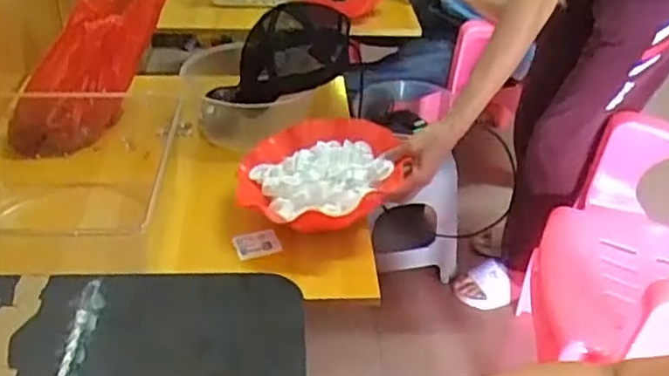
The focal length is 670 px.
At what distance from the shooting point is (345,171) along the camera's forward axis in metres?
0.919

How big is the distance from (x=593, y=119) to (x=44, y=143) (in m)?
0.996

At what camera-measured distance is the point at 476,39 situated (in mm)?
1599

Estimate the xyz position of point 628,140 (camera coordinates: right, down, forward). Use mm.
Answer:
(536, -88, 1220)

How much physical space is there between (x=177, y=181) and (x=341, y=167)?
0.383 m

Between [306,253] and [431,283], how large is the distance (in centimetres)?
69.5

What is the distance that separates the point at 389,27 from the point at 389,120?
0.243 meters

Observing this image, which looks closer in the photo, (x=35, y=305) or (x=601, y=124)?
(x=35, y=305)

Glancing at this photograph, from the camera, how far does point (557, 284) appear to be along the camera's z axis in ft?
3.886

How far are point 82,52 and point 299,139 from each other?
1.321 ft

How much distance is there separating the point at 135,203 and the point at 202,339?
567 mm

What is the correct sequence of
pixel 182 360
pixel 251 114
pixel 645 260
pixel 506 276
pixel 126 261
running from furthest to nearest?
pixel 506 276
pixel 645 260
pixel 251 114
pixel 126 261
pixel 182 360

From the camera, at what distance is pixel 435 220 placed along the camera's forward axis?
4.997 feet

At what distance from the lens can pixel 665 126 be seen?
1.187 metres

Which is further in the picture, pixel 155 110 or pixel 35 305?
pixel 155 110

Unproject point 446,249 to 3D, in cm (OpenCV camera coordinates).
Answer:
(25.3, 14.0, 151.0)

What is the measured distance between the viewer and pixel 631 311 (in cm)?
114.1

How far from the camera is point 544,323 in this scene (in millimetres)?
1141

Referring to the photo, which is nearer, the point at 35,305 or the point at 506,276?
the point at 35,305

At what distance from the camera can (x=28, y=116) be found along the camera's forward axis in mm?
1174

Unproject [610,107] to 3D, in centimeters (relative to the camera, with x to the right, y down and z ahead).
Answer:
(49.5, -14.5, 120.0)

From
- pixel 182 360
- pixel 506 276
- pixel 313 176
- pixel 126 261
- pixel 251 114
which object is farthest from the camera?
pixel 506 276

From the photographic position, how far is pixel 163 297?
1.591ft
